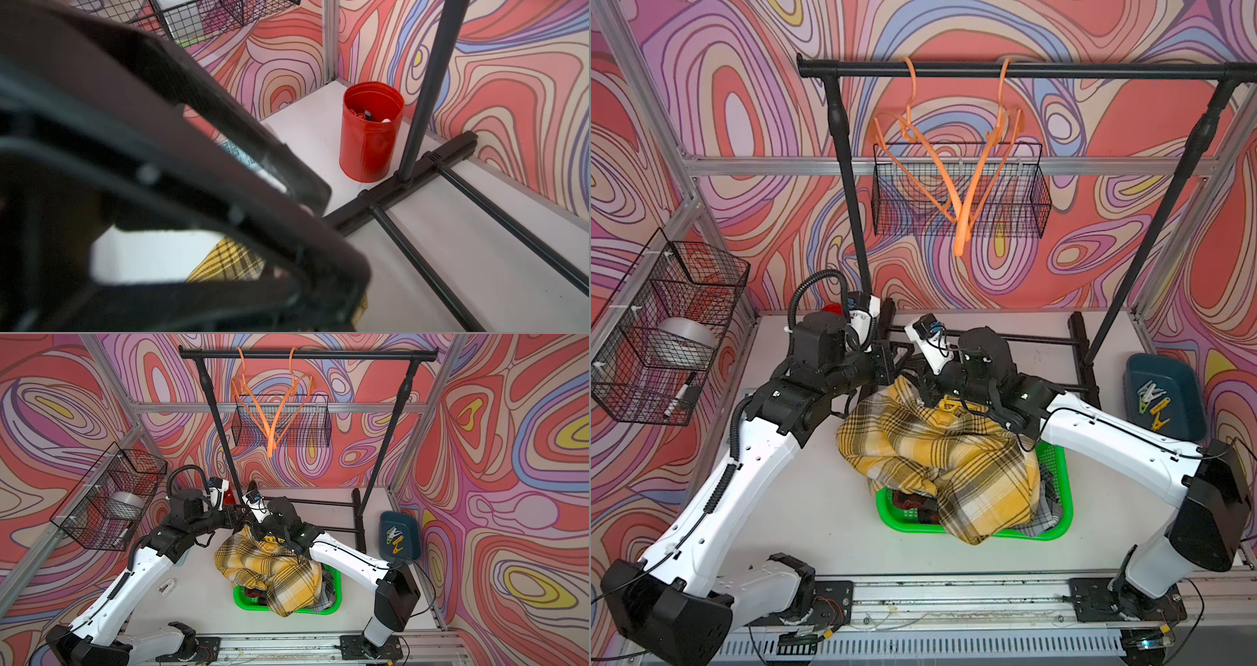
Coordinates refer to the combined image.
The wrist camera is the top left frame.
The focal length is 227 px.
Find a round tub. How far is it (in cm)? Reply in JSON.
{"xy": [369, 142], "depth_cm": 38.8}
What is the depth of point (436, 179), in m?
0.45
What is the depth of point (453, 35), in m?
0.25
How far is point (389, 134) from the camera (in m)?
0.38
